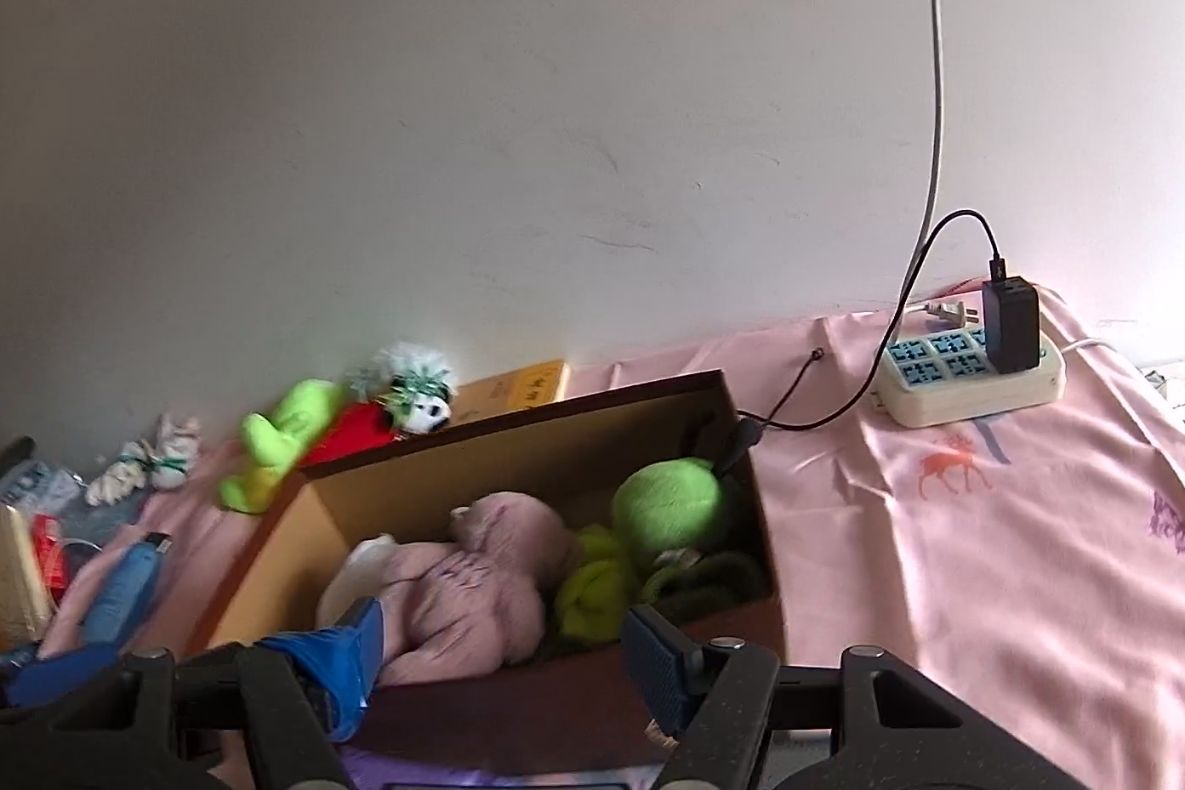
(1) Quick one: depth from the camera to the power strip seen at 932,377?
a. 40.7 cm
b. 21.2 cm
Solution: a.
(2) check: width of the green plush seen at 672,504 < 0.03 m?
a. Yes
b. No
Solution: b.
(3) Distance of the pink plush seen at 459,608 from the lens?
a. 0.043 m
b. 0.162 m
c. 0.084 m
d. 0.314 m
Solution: d.
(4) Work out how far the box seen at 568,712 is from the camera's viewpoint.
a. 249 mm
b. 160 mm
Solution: a.
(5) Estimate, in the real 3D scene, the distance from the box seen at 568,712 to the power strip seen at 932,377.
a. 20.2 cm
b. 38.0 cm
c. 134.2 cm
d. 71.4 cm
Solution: b.
